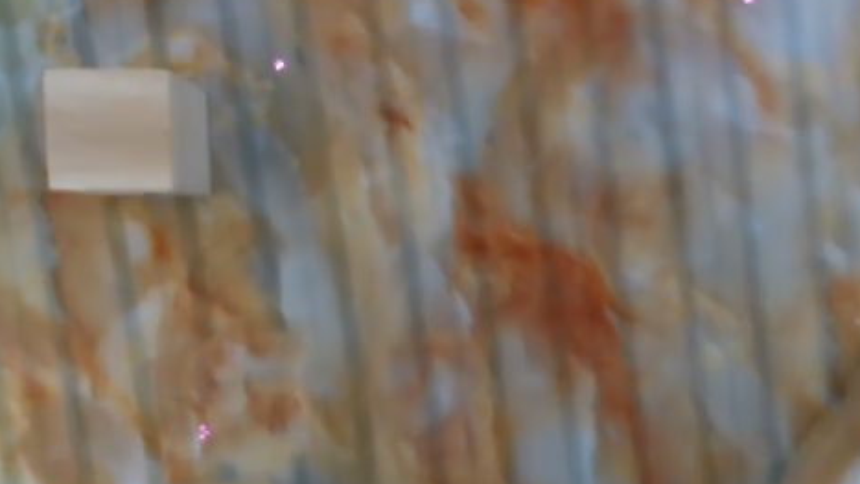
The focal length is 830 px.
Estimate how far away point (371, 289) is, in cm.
48.5
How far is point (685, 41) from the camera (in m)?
0.486
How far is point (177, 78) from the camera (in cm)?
42.5
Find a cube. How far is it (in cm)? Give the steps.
Position in the image: (124, 113)
Edges: (126, 69), (126, 194)
Size in pixels = 194 - 69 = 125 px
Actual size ≈ 6.1 cm
Depth = focal length · actual size / size in pixels = 830 · 6.1 / 125 = 40.5 cm
